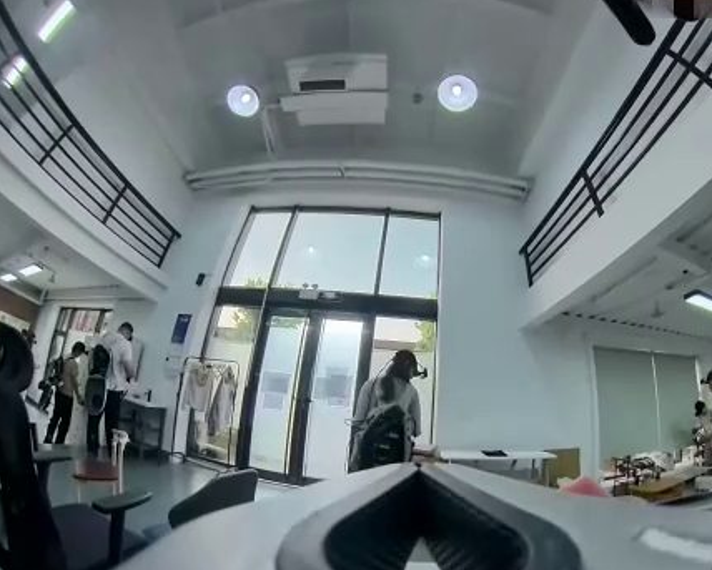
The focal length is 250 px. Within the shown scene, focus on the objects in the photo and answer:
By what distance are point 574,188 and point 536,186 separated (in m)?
1.08

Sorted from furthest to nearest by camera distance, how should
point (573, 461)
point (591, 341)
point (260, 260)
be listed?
1. point (260, 260)
2. point (591, 341)
3. point (573, 461)

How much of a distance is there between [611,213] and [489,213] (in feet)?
7.42

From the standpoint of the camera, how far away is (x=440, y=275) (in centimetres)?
325.0

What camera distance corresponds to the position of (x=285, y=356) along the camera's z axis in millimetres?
3258

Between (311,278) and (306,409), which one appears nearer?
(306,409)

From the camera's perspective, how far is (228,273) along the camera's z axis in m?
4.03

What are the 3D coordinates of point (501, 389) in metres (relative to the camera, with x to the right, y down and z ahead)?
(1.658, 1.175, 2.393)

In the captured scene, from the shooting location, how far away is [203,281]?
3686 mm

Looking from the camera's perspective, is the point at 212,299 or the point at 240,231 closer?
the point at 212,299

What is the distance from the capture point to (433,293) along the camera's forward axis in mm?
3370

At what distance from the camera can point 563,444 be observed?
1917mm

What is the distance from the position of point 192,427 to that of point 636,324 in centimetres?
665.4

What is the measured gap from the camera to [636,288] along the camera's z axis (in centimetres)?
170.1

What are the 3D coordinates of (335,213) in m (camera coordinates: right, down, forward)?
(-0.360, -1.195, 4.330)

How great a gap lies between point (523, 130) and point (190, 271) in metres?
5.44

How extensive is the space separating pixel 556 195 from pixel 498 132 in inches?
64.95

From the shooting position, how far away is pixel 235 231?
422.7cm

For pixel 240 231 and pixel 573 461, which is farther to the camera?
pixel 240 231

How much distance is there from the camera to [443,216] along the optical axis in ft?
12.14

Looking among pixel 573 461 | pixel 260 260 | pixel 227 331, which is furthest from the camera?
pixel 260 260

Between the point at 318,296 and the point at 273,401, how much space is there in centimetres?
150.0

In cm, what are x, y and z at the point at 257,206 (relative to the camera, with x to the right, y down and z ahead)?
(-177.7, -141.9, 459.3)
